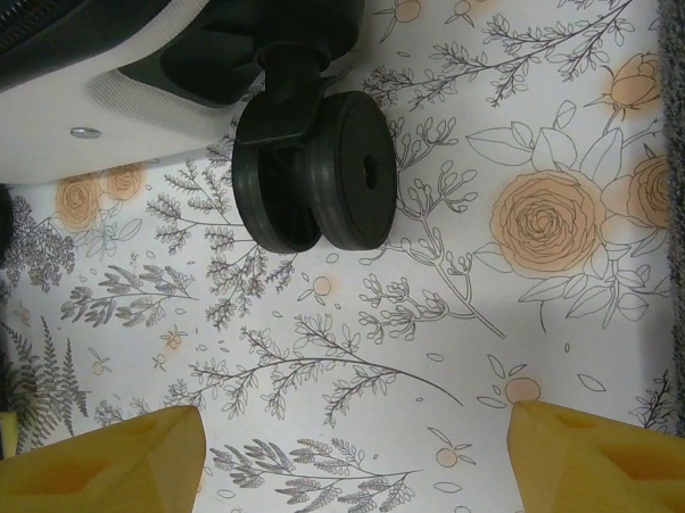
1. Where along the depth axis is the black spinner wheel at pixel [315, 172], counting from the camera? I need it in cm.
14.1 cm
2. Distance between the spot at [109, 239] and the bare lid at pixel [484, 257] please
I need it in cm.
not in frame
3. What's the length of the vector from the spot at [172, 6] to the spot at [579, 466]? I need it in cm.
12.2 cm
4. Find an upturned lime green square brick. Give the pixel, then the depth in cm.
upturned lime green square brick not found
